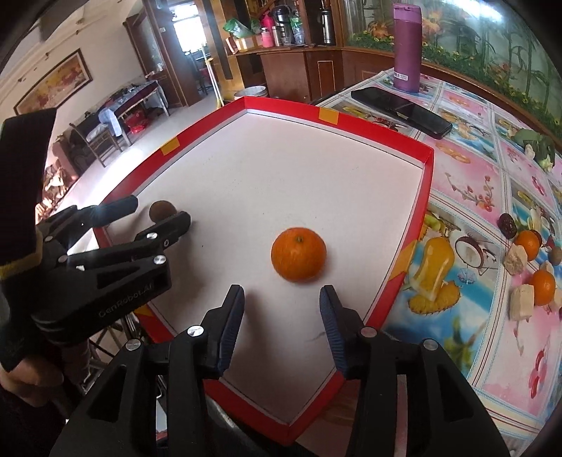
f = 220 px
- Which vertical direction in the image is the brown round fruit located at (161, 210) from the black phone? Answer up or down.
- Down.
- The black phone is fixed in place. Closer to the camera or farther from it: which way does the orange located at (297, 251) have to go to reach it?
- Farther.
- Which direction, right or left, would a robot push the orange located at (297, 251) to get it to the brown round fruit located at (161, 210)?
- Left.
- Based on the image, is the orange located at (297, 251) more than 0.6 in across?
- Yes.
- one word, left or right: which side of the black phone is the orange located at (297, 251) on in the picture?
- Left.
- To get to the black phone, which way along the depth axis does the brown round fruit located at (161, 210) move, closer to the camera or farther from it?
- Farther.
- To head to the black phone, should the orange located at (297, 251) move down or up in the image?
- Up.
